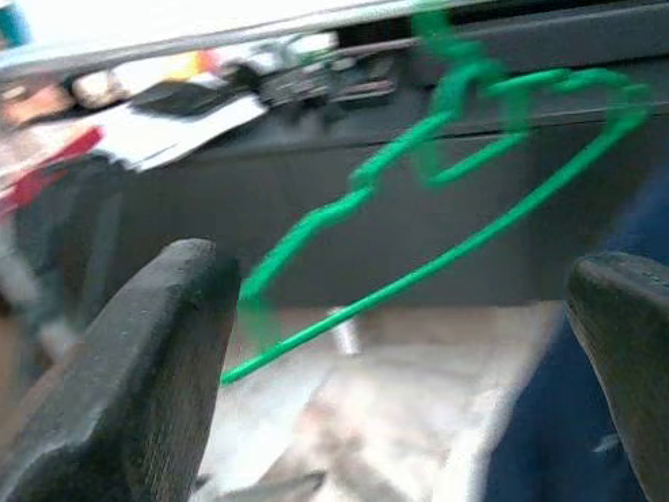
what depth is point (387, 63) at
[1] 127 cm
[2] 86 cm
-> 2
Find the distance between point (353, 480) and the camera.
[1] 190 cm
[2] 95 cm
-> 2
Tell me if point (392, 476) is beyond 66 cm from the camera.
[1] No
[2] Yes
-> 2
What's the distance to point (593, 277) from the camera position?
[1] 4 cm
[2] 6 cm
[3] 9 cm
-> 3
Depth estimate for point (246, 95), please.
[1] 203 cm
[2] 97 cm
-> 2
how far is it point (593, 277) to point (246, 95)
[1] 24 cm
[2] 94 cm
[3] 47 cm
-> 2
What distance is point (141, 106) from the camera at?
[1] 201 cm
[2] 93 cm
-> 2
